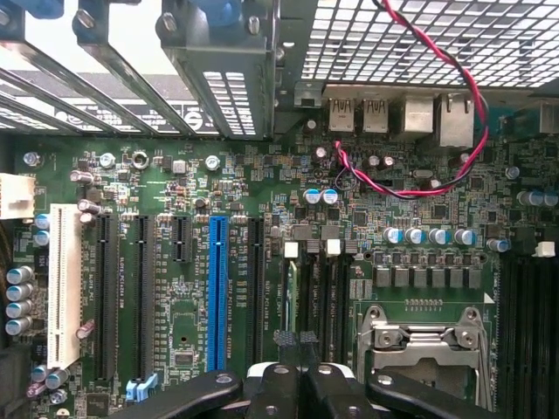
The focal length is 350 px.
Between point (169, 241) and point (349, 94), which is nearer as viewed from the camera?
point (349, 94)

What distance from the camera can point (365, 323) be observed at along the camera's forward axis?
7.65 inches

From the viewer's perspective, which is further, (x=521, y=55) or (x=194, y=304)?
(x=194, y=304)

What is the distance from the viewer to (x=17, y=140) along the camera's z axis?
19.0cm

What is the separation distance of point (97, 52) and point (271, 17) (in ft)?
0.154

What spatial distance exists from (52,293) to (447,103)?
8.71 inches

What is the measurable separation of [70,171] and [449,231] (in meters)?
0.218

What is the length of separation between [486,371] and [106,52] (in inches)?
9.25

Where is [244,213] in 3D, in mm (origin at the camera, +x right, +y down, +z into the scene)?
(-19, 0, 194)

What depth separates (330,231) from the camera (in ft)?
0.630

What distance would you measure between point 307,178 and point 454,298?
0.359ft

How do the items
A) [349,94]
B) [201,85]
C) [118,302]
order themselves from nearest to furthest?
[201,85] → [349,94] → [118,302]

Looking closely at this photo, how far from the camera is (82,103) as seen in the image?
0.445ft

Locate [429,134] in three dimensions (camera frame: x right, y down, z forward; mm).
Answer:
(77, -40, 175)

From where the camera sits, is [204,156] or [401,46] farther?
[204,156]

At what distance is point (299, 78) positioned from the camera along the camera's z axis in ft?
0.506

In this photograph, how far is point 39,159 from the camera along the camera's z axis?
191 millimetres

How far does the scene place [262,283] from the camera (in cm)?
19.0

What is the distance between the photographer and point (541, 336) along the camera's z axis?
195mm

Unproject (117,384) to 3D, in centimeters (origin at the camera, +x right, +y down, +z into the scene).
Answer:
(-9.1, 9.7, 19.2)

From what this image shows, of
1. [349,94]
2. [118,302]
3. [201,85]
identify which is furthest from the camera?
[118,302]

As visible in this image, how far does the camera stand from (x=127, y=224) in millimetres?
192
